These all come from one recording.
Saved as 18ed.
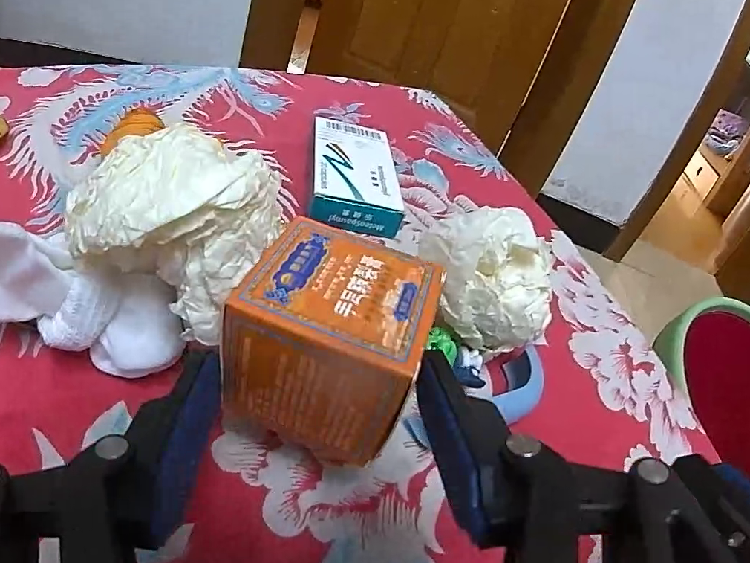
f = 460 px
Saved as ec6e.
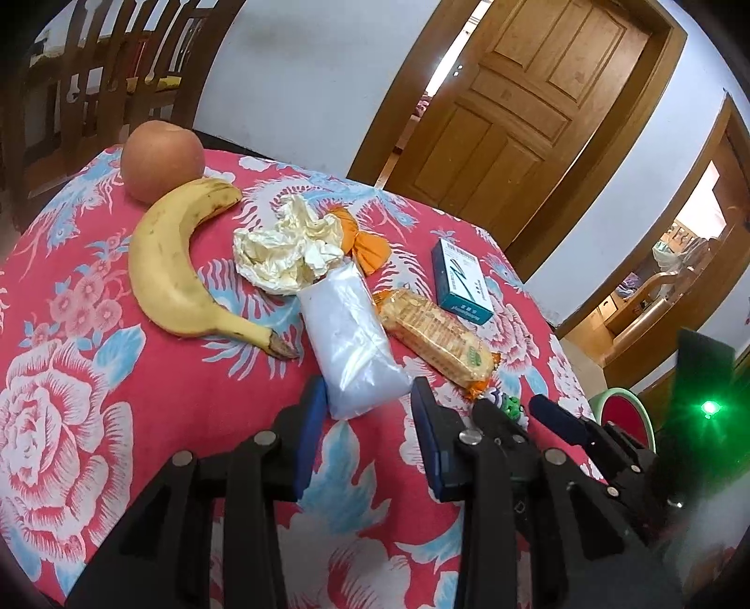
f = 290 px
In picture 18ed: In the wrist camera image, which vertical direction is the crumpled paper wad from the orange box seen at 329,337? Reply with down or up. up
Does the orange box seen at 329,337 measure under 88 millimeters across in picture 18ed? yes
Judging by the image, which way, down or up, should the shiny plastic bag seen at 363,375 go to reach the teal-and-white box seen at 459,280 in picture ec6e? up
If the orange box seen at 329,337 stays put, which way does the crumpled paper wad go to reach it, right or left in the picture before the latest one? right
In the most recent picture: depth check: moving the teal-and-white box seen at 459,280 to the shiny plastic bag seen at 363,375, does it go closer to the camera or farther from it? closer
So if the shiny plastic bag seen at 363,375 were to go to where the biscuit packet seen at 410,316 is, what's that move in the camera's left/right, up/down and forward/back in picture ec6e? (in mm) right: 29, up: 24, forward: 65
